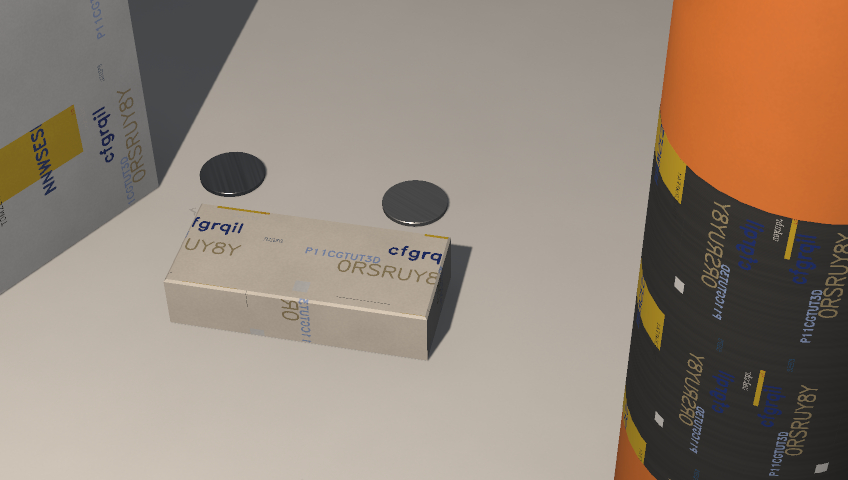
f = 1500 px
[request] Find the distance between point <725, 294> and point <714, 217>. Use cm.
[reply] Around 2.2 centimeters.
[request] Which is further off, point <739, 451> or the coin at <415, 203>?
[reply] The coin at <415, 203>.
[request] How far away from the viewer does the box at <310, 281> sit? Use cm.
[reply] Around 50.8 centimeters.
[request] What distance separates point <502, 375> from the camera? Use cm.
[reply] Around 50.5 centimeters.
